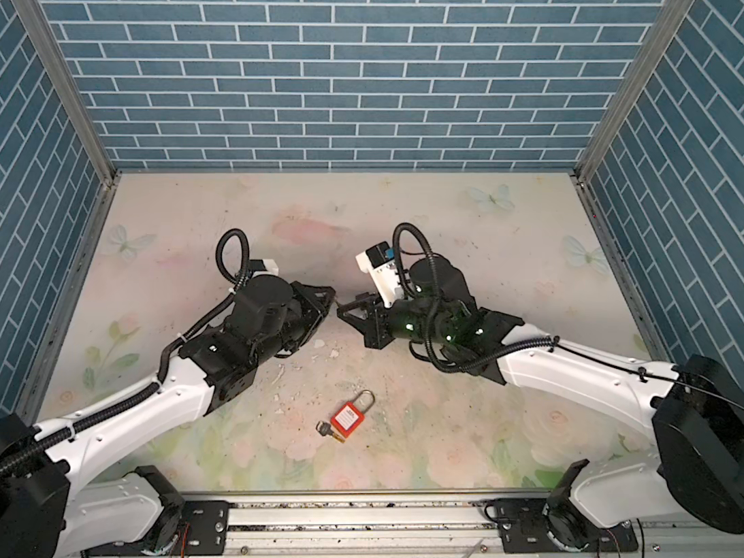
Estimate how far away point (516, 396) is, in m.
0.881
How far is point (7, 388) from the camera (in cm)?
88.8
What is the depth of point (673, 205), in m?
0.959
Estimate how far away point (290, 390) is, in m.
0.893
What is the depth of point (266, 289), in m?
0.630
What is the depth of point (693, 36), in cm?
91.9
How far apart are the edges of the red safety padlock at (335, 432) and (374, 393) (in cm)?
9.4
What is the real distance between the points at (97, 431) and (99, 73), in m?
0.820
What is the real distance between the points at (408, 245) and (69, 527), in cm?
79.0
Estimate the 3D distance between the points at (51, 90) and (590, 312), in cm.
118.8
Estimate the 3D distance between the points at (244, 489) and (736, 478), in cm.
63.5
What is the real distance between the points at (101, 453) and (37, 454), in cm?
5.4
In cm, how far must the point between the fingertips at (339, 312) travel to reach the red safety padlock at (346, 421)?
19.1
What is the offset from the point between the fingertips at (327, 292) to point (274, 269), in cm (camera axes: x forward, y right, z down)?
-3.4, -8.2, -4.1
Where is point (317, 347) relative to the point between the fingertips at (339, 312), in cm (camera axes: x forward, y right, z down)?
13.2, -3.8, 9.2
